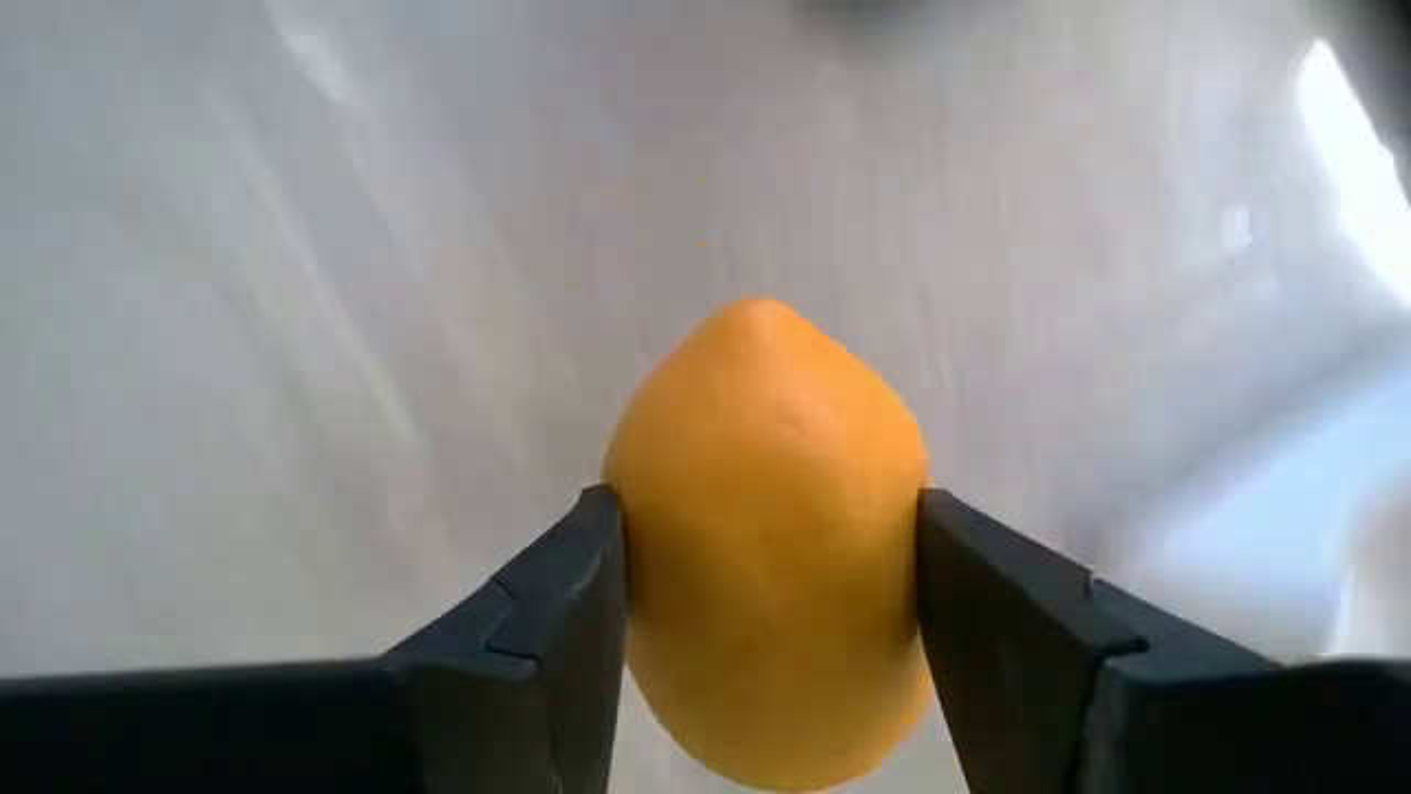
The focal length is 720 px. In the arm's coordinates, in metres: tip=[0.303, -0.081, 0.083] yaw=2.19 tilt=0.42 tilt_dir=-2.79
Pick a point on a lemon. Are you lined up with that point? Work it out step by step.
Lemon: pixel (768, 541)
Going straight down, the gripper lands at: (788, 519)
Offset right in the image ≈ -0.006 m
Offset up in the image ≈ 0.000 m
Image right, in the arm's axes = (cos(yaw), sin(yaw)) = (cos(2.19), sin(2.19)) = (-0.580, 0.814)
Image up, in the arm's axes = (-sin(yaw), cos(yaw)) = (-0.814, -0.580)
Move = offset right * image right + offset up * image up = -0.006 * (-0.580, 0.814) + 0.000 * (-0.814, -0.580) = (0.003, -0.005) m
Goal = tip + move = (0.303, -0.081) + (0.003, -0.005) = (0.306, -0.086) m
Length of the move = sqrt(0.003^2 + (-0.005)^2) = 0.006 m
Lined up (within 0.02 m)? 0.006 < 0.02, so yes
